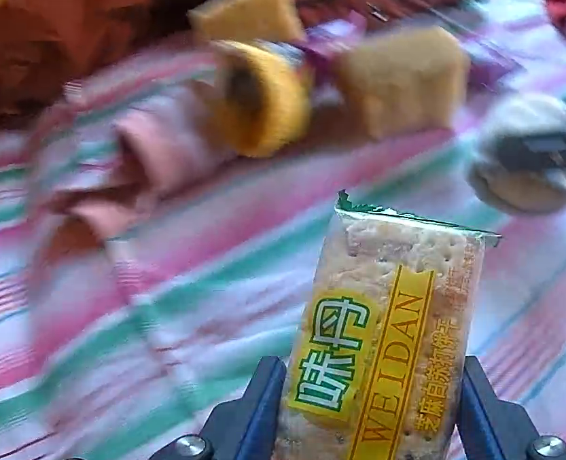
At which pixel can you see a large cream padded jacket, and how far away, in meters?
I'd need a view that shows the large cream padded jacket, and this one doesn't.

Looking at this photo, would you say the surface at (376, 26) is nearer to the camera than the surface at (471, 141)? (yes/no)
no

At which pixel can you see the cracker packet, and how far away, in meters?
(384, 378), 0.10 meters

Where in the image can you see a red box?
This image doesn't seem to have a red box in it.

